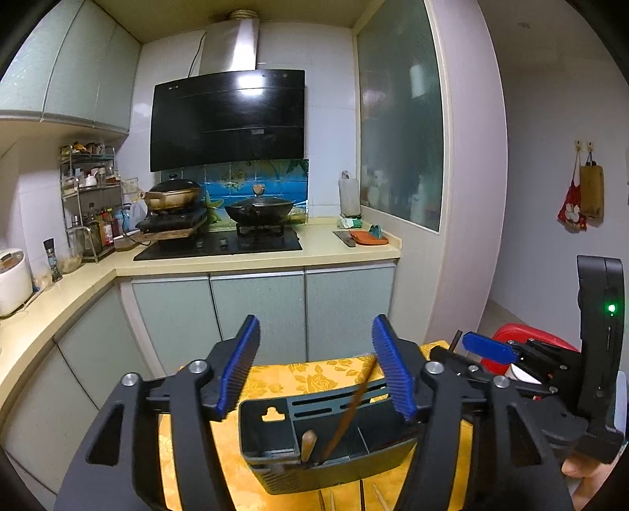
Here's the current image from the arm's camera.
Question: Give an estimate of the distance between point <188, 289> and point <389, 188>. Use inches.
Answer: 37.2 inches

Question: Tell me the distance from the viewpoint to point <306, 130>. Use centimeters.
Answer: 123.2 centimeters

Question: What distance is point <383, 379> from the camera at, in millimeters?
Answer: 261 millimeters

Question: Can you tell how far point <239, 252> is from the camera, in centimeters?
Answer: 92.0 centimeters

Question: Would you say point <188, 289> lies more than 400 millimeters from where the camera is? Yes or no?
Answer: Yes

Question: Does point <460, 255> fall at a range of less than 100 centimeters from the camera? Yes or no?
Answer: Yes

